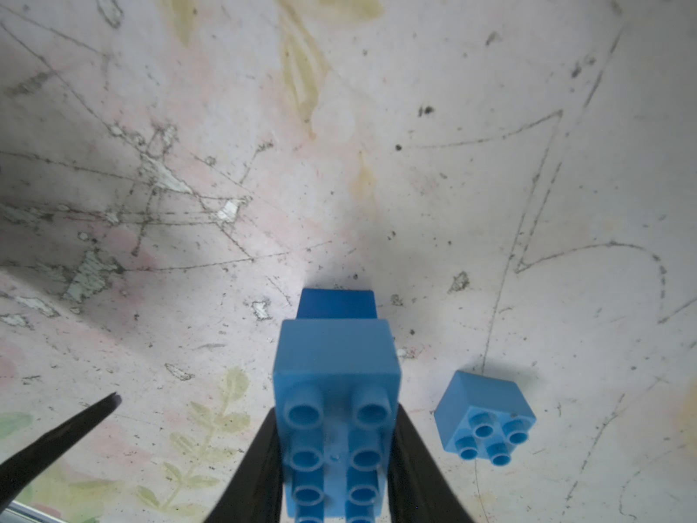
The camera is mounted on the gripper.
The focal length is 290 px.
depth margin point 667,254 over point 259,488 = 5.9 cm
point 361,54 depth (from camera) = 9.2 cm
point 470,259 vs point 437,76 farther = point 470,259
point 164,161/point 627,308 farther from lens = point 627,308
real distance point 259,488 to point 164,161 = 10.3 cm
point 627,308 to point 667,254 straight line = 2.5 cm
